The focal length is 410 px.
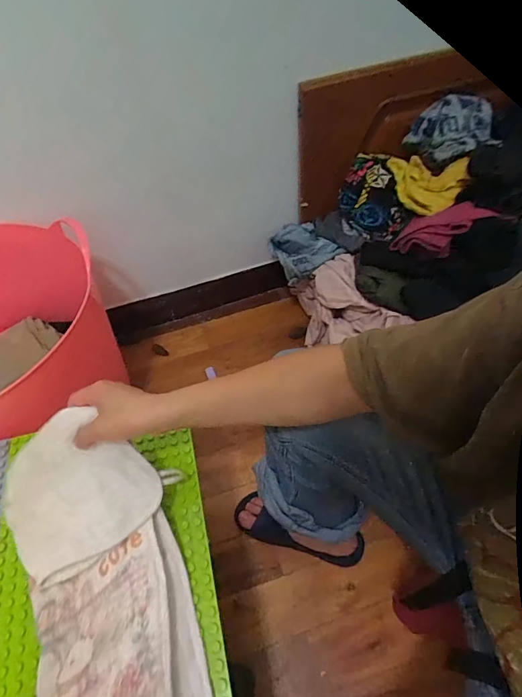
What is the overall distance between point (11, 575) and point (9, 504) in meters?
0.107

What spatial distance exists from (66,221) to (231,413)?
1.577ft

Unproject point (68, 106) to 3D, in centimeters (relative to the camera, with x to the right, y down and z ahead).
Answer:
(-29.3, -36.7, 63.0)

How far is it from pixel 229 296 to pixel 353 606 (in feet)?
2.363

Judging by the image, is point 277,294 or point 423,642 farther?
point 277,294

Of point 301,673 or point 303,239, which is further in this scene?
point 303,239

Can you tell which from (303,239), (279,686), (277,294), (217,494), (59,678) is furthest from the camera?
(277,294)

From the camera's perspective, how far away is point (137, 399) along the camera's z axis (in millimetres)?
428

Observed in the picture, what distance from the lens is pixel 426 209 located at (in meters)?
0.806

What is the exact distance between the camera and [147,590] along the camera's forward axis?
0.426 m

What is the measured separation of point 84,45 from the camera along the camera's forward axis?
1.642ft

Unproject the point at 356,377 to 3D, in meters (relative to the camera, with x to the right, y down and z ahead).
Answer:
(0.088, 0.027, 0.384)

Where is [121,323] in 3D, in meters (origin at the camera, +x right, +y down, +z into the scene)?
(-0.342, -0.061, 1.012)

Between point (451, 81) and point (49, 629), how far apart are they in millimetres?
1057

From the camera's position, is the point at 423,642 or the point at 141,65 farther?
the point at 423,642

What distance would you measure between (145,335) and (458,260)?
73.2 cm

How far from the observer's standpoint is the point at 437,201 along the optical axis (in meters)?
0.797

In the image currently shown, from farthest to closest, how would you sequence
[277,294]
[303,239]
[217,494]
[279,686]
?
[277,294], [303,239], [217,494], [279,686]

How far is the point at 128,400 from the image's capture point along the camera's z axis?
0.429 meters

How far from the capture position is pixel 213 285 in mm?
1033

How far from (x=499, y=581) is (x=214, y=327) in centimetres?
79.4

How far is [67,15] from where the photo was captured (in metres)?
0.473

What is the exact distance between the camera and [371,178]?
0.853m
